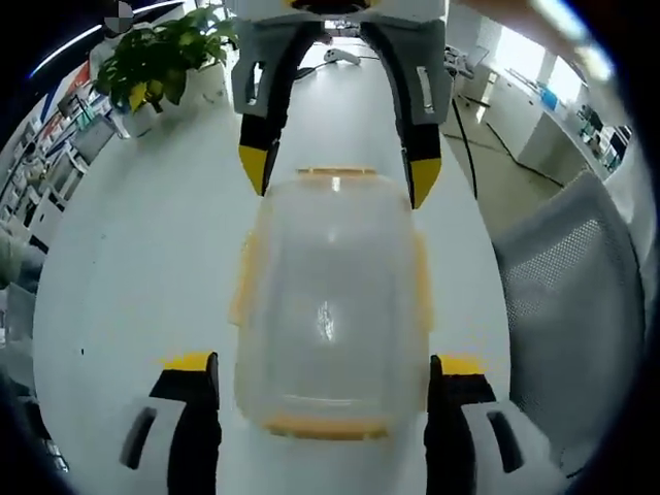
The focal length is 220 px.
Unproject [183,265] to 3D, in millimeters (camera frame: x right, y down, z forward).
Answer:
(-168, 13, 211)

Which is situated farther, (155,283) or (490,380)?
(155,283)

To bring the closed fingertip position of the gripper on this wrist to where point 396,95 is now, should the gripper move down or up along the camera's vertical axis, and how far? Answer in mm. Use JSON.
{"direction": "up", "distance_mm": 135}

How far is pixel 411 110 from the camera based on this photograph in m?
0.089

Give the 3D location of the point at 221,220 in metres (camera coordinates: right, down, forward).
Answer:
(-0.128, -0.040, 0.236)

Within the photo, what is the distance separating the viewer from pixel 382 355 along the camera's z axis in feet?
0.522

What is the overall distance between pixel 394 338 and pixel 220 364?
0.518ft

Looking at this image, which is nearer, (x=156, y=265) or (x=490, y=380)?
(x=490, y=380)

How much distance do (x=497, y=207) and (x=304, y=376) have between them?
1764 millimetres

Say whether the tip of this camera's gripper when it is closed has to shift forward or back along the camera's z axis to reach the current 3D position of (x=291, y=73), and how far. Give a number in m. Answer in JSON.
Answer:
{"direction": "back", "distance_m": 0.034}

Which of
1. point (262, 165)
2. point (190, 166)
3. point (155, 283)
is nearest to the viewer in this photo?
point (262, 165)

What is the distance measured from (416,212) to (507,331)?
0.175 m

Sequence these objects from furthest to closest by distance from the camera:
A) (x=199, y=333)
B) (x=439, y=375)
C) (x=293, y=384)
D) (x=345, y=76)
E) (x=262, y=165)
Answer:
(x=345, y=76), (x=199, y=333), (x=293, y=384), (x=262, y=165), (x=439, y=375)

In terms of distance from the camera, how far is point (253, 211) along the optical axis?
0.781 ft

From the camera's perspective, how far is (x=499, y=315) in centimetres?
17.4

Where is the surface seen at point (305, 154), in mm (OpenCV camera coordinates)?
(-32, -140, 281)

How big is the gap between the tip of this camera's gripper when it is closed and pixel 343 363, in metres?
0.053

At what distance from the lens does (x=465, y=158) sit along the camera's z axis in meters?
1.481

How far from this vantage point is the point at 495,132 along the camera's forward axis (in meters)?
1.767

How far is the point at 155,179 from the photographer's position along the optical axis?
289 mm

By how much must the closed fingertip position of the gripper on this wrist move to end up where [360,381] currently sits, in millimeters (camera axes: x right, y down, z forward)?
(28, 51, 28)

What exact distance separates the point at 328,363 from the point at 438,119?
0.185 m

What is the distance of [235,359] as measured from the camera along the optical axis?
0.167 meters

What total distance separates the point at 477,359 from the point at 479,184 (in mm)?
1716

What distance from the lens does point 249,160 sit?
12.6 centimetres

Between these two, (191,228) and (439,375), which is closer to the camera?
(439,375)

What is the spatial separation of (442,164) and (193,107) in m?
0.573
